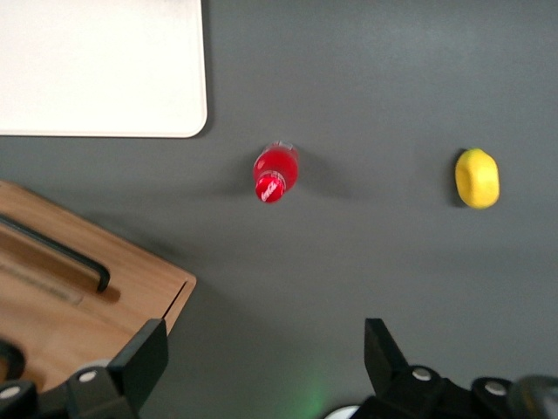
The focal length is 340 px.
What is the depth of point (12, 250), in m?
0.397
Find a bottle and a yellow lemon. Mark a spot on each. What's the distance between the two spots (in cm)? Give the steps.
Bottle: pixel (275, 166), depth ≈ 35.1 cm
Yellow lemon: pixel (477, 179), depth ≈ 44.0 cm
Offset in the image plane ≈ 26.4 cm
Depth offset = 44.0 - 35.1 = 8.9 cm
Total distance = √(offset in the image plane² + depth offset²) = √(26.4² + 8.9²) = 27.9 cm
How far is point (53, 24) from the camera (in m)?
0.435
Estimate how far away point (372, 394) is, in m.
0.620
